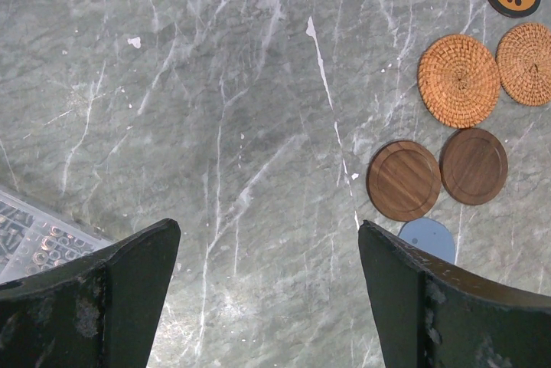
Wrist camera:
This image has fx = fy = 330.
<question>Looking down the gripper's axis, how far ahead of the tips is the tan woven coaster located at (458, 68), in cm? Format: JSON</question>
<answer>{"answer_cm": 26.5}</answer>
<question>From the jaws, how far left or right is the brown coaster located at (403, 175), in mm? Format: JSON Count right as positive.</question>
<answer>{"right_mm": 142}</answer>
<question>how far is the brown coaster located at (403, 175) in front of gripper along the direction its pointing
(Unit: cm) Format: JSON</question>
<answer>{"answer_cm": 16.0}</answer>
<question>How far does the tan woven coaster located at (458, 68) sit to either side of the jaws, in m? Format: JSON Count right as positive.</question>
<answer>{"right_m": 0.209}</answer>
